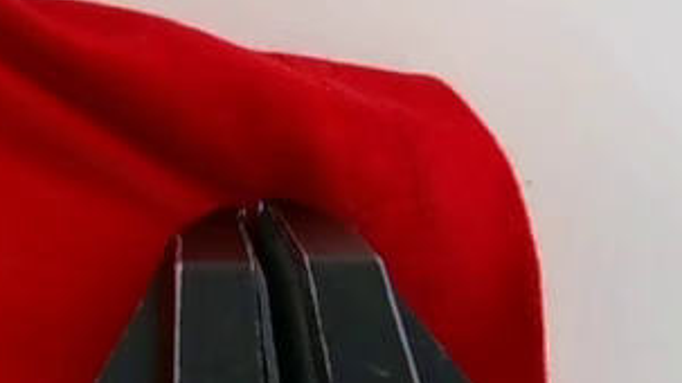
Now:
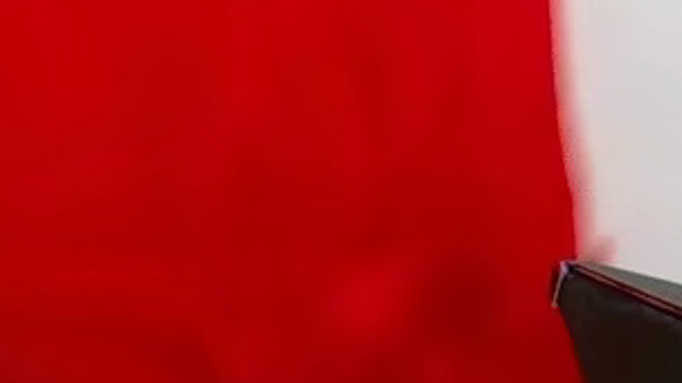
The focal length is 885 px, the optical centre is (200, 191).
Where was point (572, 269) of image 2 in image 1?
on the gripper
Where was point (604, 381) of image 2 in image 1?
on the gripper
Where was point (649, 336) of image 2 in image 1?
on the gripper
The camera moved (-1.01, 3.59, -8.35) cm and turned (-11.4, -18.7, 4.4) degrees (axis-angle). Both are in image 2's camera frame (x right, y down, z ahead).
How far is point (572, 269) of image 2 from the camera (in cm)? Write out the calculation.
In image 1: it moves with the camera, so can't triangulate
Estimated depth ≈ 10.1 cm
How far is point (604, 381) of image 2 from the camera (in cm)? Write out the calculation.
In image 1: it moves with the camera, so can't triangulate
Estimated depth ≈ 9.2 cm
